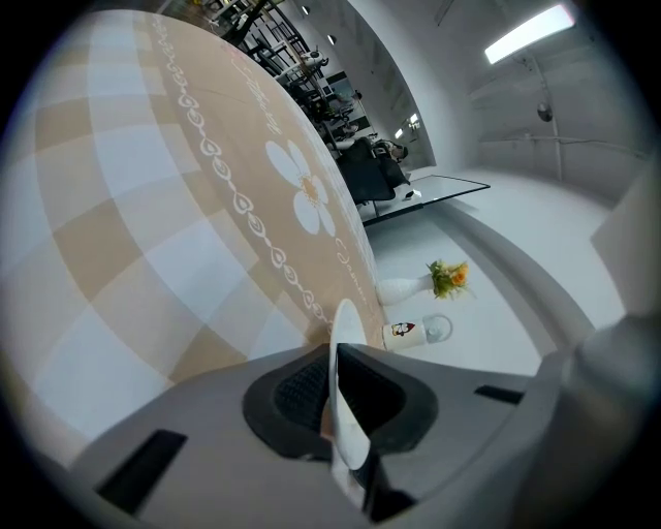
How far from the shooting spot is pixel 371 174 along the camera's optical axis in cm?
111.4

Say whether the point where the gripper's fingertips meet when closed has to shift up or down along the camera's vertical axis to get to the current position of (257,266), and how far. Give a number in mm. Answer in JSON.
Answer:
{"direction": "up", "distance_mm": 51}

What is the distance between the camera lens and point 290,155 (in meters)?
0.20

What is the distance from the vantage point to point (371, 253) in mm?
705

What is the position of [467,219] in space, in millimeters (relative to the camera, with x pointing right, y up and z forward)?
(981, 317, 898)

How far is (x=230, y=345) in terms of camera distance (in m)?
0.07

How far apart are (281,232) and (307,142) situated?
11.87 inches

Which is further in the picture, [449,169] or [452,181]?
[449,169]

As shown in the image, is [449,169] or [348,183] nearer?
[348,183]

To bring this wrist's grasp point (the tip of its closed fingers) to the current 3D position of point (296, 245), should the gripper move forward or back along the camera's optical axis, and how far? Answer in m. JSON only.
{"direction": "forward", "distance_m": 0.046}

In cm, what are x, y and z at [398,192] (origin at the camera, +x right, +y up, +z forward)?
(57.6, 61.4, 122.8)

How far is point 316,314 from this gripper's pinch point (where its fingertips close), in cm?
4.8

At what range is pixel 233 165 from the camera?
0.10 m

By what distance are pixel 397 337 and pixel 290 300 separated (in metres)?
0.42

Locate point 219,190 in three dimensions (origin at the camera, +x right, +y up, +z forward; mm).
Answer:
(-74, 48, 84)

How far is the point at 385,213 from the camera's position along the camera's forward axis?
104.8 cm

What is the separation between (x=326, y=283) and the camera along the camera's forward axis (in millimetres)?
194

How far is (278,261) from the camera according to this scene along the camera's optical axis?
0.403 ft

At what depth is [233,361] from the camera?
6.5 cm

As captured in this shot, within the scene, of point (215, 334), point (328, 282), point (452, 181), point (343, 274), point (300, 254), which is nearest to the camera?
point (215, 334)

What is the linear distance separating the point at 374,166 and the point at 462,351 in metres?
1.34

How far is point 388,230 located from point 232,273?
1.66m

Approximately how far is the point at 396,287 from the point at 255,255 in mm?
498

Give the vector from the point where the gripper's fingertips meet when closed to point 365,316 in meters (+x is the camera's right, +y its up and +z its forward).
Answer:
(0.063, -0.060, 0.207)

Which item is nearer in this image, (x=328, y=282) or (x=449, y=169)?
(x=328, y=282)

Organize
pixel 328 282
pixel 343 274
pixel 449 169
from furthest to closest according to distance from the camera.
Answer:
pixel 449 169
pixel 343 274
pixel 328 282

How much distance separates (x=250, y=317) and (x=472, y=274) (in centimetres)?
101.5
